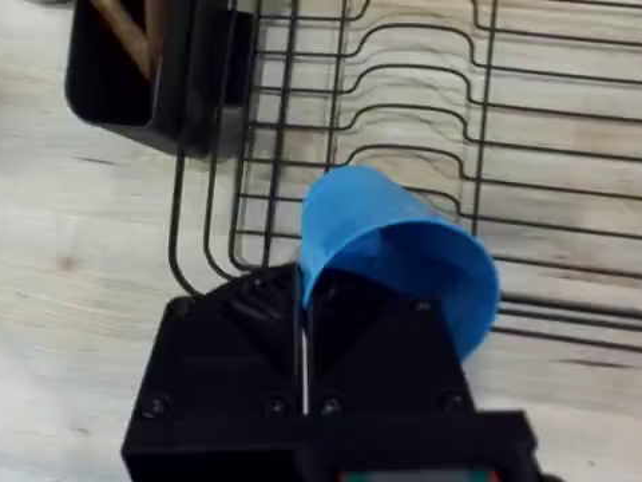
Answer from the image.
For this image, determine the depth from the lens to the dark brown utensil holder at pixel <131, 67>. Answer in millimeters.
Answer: 302 millimeters.
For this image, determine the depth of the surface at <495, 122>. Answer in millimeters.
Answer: 373 millimeters.
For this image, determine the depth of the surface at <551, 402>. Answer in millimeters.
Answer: 364 millimeters.
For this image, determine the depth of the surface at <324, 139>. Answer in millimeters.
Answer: 376 millimeters.
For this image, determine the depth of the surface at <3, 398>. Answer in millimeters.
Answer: 376 millimeters.
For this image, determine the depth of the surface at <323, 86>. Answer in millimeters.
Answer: 378 millimeters.
